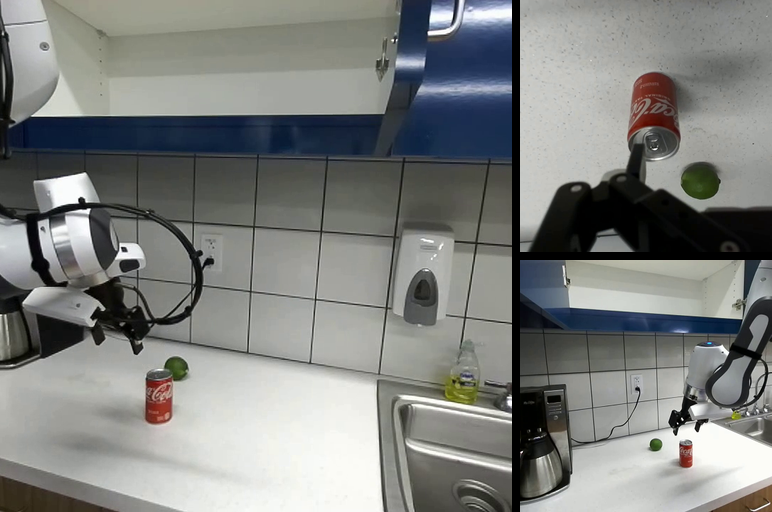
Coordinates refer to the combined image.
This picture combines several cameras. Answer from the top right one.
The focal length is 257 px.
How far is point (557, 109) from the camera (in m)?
0.360
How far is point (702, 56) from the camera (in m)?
0.309
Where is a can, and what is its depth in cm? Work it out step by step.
Location: (653, 102)
Opposite edges: (629, 116), (678, 116)
Size in the image = 678 - 629 = 49 px
True size ~ 5.3 cm
Depth = focal length * true size / size in the image = 257 * 5.3 / 49 = 27.8 cm
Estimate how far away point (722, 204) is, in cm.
54.4
